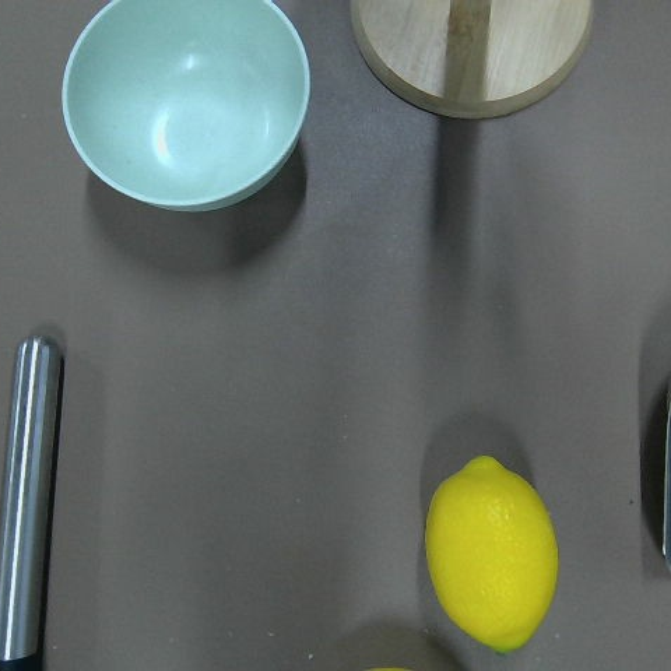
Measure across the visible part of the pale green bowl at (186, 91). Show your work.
Physical span ~ 13.2 cm
Opposite edges: (63, 105), (306, 105)
Span in the image = 306 - 63 = 243 px
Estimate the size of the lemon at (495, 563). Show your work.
Physical span ~ 8.4 cm
Opposite edges: (464, 469), (522, 643)
Span in the image = sqrt((522 - 464)**2 + (643 - 469)**2) = 183 px
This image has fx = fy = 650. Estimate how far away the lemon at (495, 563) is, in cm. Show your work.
Distance from the camera = focal length * physical span / span in the image = 650 * 8.4 / 183 = 29.8 cm
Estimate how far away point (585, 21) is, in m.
0.395
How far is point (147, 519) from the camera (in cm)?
36.9
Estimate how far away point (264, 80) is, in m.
0.391
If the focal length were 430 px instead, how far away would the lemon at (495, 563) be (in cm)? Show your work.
Distance from the camera = focal length * physical span / span in the image = 430 * 8.4 / 183 = 19.7 cm
